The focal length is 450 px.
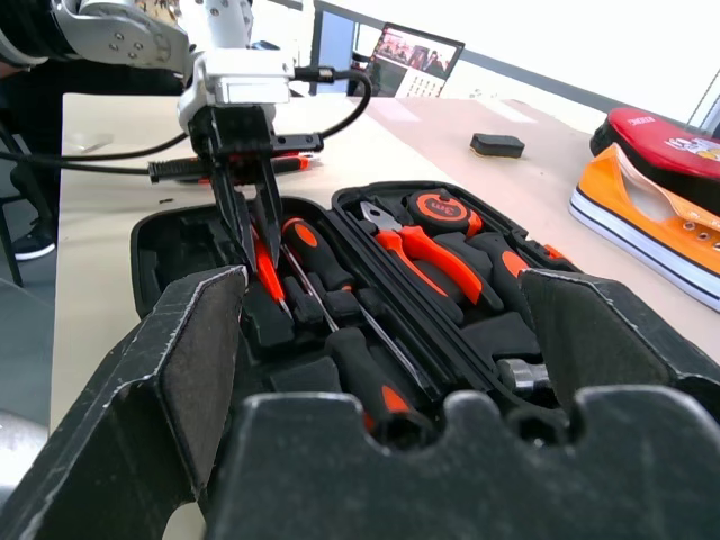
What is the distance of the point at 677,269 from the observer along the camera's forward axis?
0.370 metres

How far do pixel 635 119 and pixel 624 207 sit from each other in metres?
0.189

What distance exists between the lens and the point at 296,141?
0.313 meters

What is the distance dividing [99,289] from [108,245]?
52 mm

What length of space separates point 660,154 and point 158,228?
0.480 metres

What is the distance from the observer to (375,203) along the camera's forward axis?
0.391 meters

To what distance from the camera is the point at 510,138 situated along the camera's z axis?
0.611 meters

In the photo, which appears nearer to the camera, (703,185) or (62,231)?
(62,231)

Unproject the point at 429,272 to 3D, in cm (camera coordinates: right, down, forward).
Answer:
(5.3, 0.4, 31.2)

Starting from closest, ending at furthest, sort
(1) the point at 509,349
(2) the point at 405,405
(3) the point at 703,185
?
1. (2) the point at 405,405
2. (1) the point at 509,349
3. (3) the point at 703,185

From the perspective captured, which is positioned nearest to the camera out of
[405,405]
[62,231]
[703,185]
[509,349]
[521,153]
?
[405,405]

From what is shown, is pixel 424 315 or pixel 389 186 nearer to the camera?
pixel 424 315

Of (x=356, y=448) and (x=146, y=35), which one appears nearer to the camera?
(x=356, y=448)

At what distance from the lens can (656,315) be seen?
68 mm

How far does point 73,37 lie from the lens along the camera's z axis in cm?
29.5

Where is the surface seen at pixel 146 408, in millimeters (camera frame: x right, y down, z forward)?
(-28, 19, 59)

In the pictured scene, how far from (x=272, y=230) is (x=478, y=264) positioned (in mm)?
149

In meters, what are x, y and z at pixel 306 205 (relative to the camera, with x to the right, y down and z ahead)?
(-0.038, -0.049, 0.358)

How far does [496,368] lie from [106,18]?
0.329 meters

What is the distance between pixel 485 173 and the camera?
1.810 ft

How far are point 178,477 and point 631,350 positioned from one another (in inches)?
2.77

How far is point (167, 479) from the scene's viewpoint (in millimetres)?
64

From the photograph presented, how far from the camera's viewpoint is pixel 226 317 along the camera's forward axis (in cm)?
8.6
